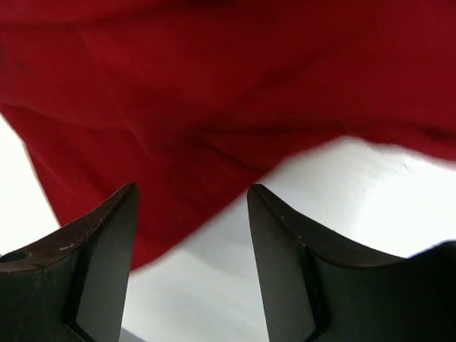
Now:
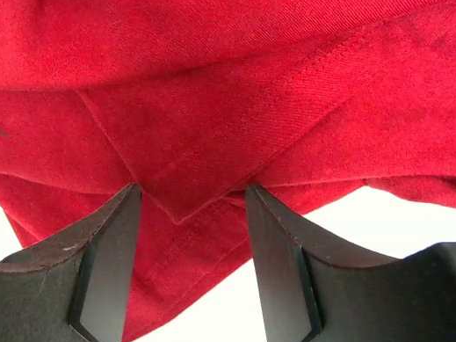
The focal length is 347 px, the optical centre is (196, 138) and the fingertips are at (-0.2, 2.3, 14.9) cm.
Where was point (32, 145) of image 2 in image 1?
[43, 78]
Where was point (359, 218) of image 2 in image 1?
[337, 168]
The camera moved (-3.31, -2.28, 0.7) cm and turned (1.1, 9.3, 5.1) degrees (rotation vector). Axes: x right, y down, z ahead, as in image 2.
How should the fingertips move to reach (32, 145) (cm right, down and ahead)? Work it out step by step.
Same point in image 1: (43, 78)
Lens distortion: small
Corrected for the turn = (43, 78) rotated by (-1.1, -9.3, -5.1) degrees = (-35, 97)
Shift in x = -35 - 32 = -67 px
Pixels from centre = -35 - 196 = -231 px
Depth = (focal length * move right - pixels from centre * move ahead) / shift = (347 * (-3.31) - (-231) * 0.7) / (-67) = (-1148.57 - (-161.7)) / (-67) = -986.87 / (-67) = 14.7 cm
Right of the camera = (x - centre x) * depth / focal length = (32 - 196) * 14.7 / 347 = -6.9 cm
Down from the camera = (y - centre y) * depth / focal length = (145 - 138) * 14.7 / 347 = 0.3 cm
From the fingertips = (right, down, depth) - fingertips = (-6.9, 0.3, 14.7) - (-0.2, 2.3, 14.9) = (-6.7, -2.0, -0.2) cm
Is that point where the fingertips would close? no
